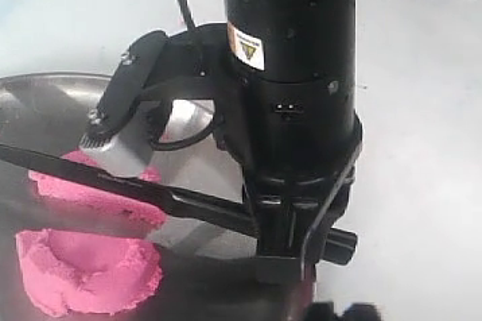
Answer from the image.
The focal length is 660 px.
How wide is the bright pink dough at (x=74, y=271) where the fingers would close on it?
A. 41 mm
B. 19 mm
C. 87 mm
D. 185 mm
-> A. 41 mm
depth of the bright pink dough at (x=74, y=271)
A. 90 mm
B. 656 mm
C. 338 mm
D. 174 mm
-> C. 338 mm
